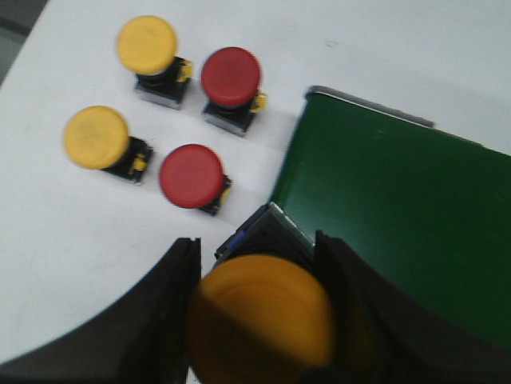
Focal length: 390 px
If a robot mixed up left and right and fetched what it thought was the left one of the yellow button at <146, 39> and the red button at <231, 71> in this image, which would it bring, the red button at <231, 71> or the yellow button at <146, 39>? the red button
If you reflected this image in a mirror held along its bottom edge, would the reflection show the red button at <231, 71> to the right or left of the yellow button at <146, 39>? right
